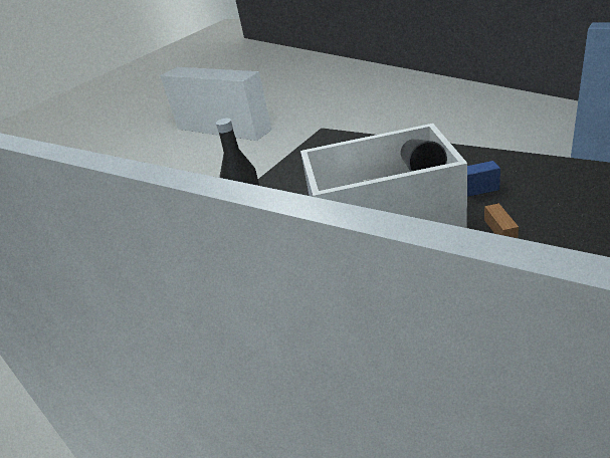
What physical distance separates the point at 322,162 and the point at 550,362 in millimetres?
950

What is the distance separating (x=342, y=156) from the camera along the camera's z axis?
3.786ft

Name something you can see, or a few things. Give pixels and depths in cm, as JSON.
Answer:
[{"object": "block", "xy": [482, 178], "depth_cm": 117.1}, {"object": "cup", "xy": [422, 154], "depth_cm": 114.8}]

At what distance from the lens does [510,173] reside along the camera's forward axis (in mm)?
1247

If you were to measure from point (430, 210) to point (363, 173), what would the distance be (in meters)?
0.210

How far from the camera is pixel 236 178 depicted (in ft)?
3.418

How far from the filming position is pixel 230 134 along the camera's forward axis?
101.4cm

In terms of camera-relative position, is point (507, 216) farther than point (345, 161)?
No

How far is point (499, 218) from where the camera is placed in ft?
3.448

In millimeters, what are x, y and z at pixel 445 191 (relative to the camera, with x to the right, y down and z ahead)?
(275, -74, 1014)

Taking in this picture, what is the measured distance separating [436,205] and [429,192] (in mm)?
36

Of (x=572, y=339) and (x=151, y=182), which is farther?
(x=151, y=182)

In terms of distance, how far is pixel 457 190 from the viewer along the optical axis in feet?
3.336

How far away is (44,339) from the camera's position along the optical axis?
0.708 metres

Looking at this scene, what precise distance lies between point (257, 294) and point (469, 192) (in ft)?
3.123

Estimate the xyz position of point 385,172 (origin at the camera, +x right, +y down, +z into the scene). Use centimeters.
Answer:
(18.4, -13.0, 119.0)

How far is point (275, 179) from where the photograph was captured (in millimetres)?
1417

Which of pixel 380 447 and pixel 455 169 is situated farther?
pixel 455 169
